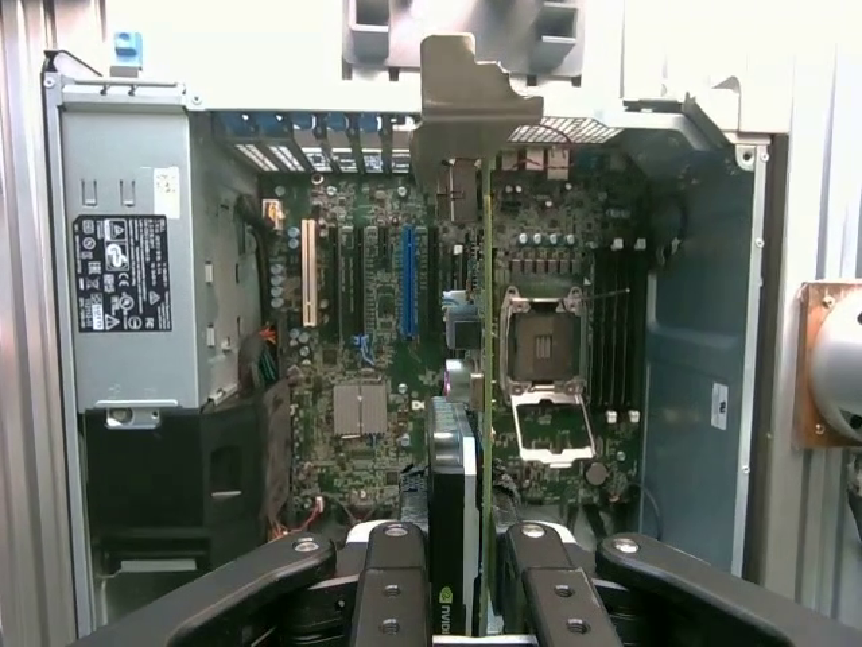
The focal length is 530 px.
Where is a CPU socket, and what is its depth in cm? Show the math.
Position in the image: (543, 329)
Edges: (539, 296), (550, 466)
Span in the image = √((550 - 539)² + (466 - 296)²) = 170 px
Actual span ≈ 14.1 cm
Distance from the camera = focal length × actual span / span in the image = 530 × 14.1 / 170 = 44.0 cm
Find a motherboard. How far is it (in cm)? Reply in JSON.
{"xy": [375, 283], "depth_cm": 44.6}
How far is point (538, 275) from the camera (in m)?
0.454
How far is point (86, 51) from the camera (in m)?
0.438
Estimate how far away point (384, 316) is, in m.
0.449
